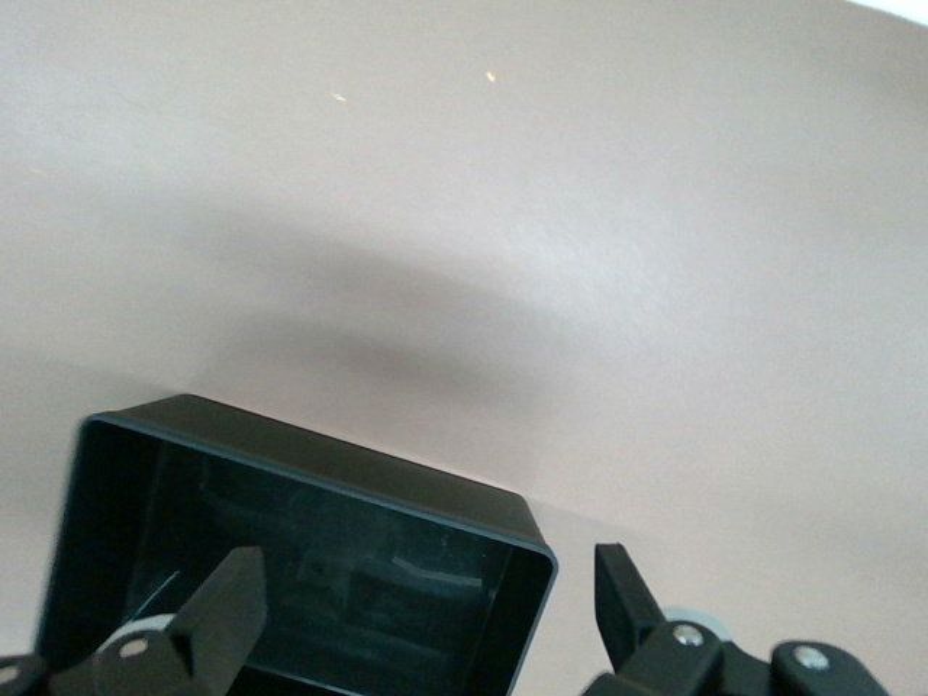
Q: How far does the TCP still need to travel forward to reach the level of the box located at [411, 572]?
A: Ignoring sideways offset, the box located at [411, 572] is ahead of the fingertips along the gripper's pointing direction by 27.3 centimetres.
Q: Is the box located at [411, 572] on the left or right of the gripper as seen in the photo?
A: To grasp the box located at [411, 572], the jaws have to slide left.
